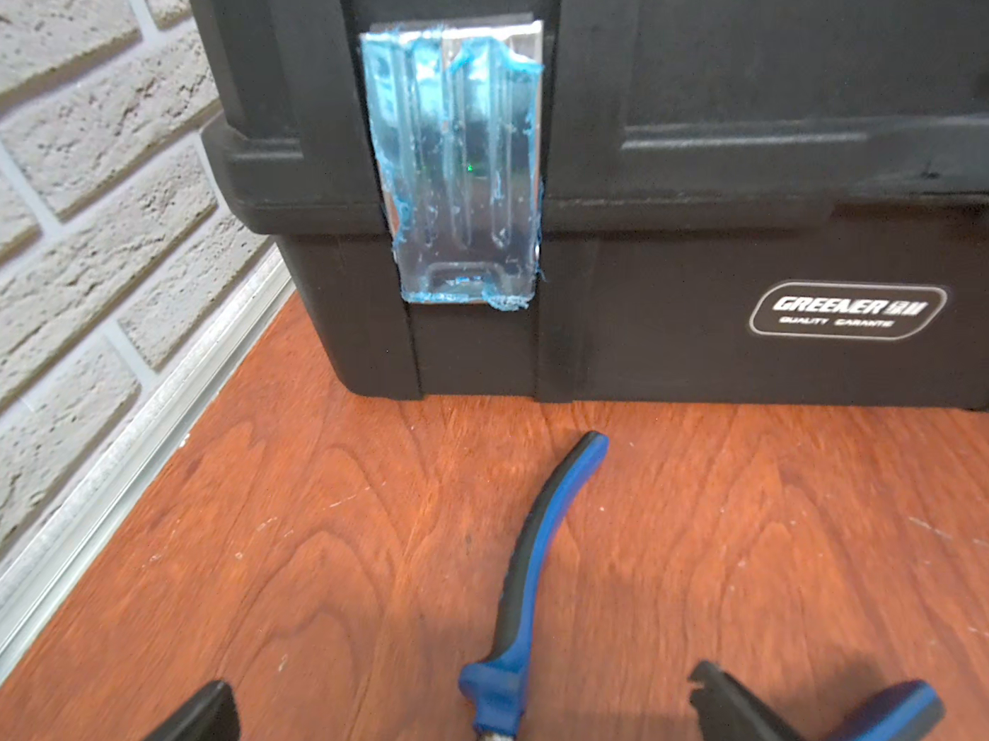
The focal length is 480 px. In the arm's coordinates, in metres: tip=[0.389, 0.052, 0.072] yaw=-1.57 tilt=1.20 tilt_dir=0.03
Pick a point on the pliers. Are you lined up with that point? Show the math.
Pliers: pixel (526, 572)
Going straight down, the gripper lands at: (488, 739)
Error right in the picture ~ 0.014 m
Error up in the picture ~ 0.046 m
Picture right, in the arm's axes = (cos(yaw), sin(yaw)) = (cos(-1.57), sin(-1.57)) = (0.001, -1.000)
Picture up, in the arm's axes = (-sin(yaw), cos(yaw)) = (1.000, 0.001)
Move = error right * picture right + error up * picture up = 0.014 * (0.001, -1.000) + 0.046 * (1.000, 0.001) = (0.046, -0.014) m
Goal = tip + move = (0.389, 0.052) + (0.046, -0.014) = (0.435, 0.038) m
Distance to move = sqrt(0.046**2 + (-0.014)**2) = 0.048 m
Lined up (within 0.02 m)? 0.048 >= 0.02, so no
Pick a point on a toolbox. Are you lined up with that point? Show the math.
Toolbox: pixel (758, 204)
Going straight down, the gripper lands at: (488, 739)
Error right in the picture ~ 0.082 m
Error up in the picture ~ 0.102 m
Picture right, in the arm's axes = (cos(yaw), sin(yaw)) = (cos(-1.57), sin(-1.57)) = (0.001, -1.000)
Picture up, in the arm's axes = (-sin(yaw), cos(yaw)) = (1.000, 0.001)
Move = error right * picture right + error up * picture up = 0.082 * (0.001, -1.000) + 0.102 * (1.000, 0.001) = (0.102, -0.082) m
Goal = tip + move = (0.389, 0.052) + (0.102, -0.082) = (0.491, -0.030) m
Distance to move = sqrt(0.102**2 + (-0.082)**2) = 0.131 m
Lined up (within 0.02 m)? 0.131 >= 0.02, so no
